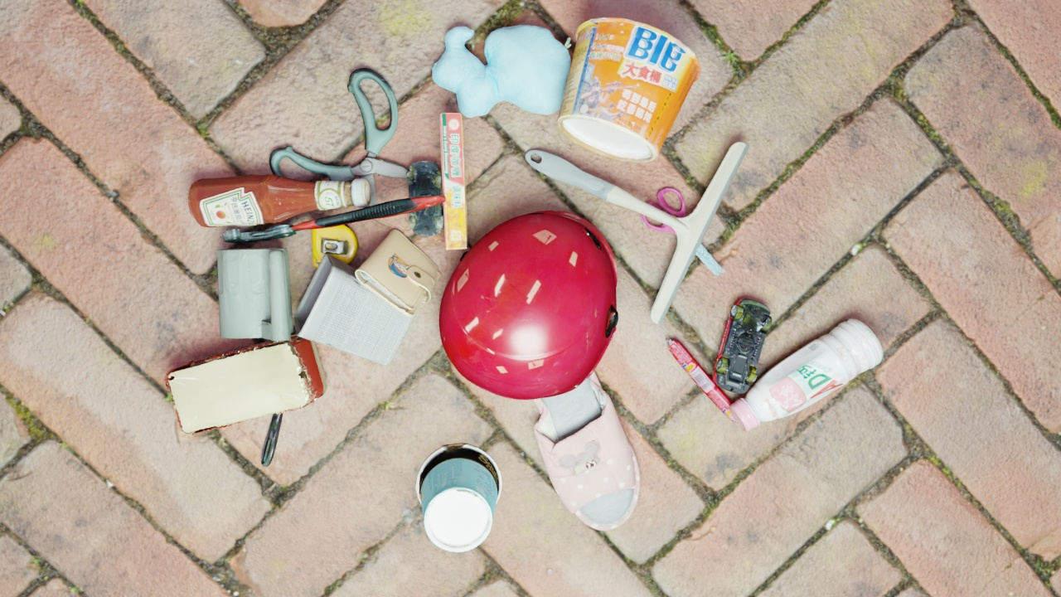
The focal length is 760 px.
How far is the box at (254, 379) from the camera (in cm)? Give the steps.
Edges: (174, 403), (321, 366)
Actual size ≈ 18.1 cm
Size in pixels = √((321 - 174)² + (403 - 366)²) = 152 px
Distance from the camera = focal length · actual size / size in pixels = 760 · 18.1 / 152 = 90.5 cm
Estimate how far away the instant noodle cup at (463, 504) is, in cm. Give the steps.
Edges: (459, 443), (458, 552)
Actual size ≈ 13.4 cm
Size in pixels = √((459 - 458)² + (552 - 443)²) = 109 px
Distance from the camera = focal length · actual size / size in pixels = 760 · 13.4 / 109 = 93.4 cm
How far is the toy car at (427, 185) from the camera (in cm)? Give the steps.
Edges: (423, 160), (427, 236)
Actual size ≈ 9.3 cm
Size in pixels = √((427 - 423)² + (236 - 160)²) = 76 px
Distance from the camera = focal length · actual size / size in pixels = 760 · 9.3 / 76 = 93.0 cm
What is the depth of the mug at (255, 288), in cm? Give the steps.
Edges: (255, 248), (255, 338)
Actual size ≈ 10.5 cm
Size in pixels = 338 - 248 = 90 px
Distance from the camera = focal length · actual size / size in pixels = 760 · 10.5 / 90 = 88.7 cm
